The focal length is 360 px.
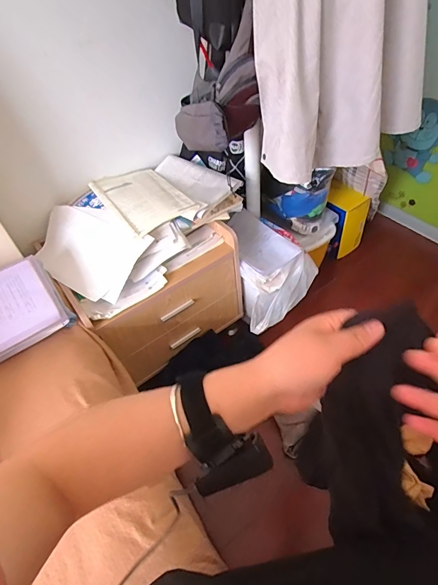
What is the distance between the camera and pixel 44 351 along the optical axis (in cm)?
85.6

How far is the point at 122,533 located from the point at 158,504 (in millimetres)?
68

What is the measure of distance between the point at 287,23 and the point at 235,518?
1194mm

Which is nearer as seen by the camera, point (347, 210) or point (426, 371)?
point (426, 371)

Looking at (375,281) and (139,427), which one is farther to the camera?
(375,281)

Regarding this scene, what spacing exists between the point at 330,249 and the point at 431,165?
51.5 centimetres

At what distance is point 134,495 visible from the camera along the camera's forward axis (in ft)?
2.052

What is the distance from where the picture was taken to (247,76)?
2.478 ft

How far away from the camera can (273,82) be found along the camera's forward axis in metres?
0.769

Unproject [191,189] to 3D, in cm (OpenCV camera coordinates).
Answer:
(-8.6, -32.2, 113.9)

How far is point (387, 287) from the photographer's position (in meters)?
1.787

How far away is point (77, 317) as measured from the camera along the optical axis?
36.27 inches

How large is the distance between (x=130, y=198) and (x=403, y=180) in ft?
4.038

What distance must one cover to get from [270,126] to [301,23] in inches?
8.44

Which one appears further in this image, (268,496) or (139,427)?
(268,496)

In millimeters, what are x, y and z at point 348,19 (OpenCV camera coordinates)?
(250, -525, 700)

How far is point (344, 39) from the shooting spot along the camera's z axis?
2.382 feet

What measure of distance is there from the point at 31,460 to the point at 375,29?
87.0cm

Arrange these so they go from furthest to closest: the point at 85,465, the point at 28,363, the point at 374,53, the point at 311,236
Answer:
1. the point at 311,236
2. the point at 28,363
3. the point at 374,53
4. the point at 85,465

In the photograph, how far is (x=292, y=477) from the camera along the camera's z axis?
105.9 cm

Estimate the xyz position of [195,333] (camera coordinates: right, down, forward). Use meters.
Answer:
(-0.081, 0.143, 1.252)

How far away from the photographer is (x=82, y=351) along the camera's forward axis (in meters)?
0.854

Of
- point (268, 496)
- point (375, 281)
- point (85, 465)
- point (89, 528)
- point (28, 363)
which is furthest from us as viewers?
point (375, 281)
